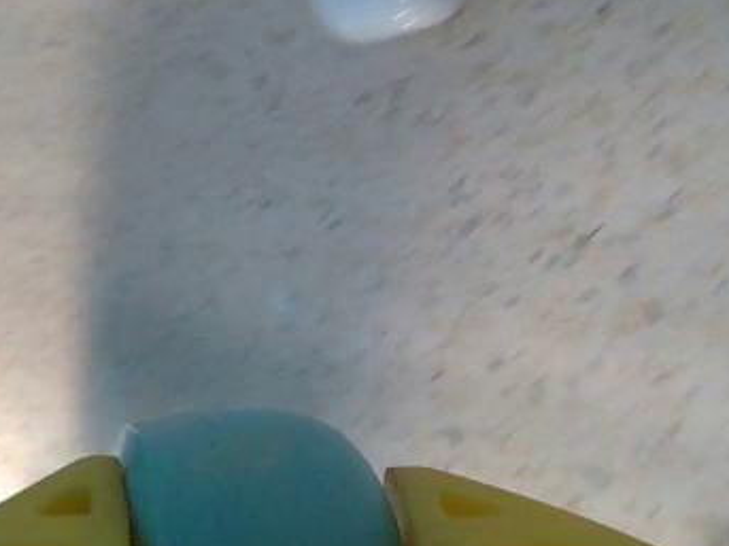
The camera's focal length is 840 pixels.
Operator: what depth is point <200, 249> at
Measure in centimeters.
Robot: 29.4 cm
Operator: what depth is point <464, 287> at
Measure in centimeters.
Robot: 21.6 cm
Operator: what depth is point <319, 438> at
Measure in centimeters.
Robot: 8.8 cm
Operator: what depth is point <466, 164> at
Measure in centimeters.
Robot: 20.7 cm
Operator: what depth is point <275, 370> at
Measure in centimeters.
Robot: 27.9 cm
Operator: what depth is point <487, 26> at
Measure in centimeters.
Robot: 19.4 cm
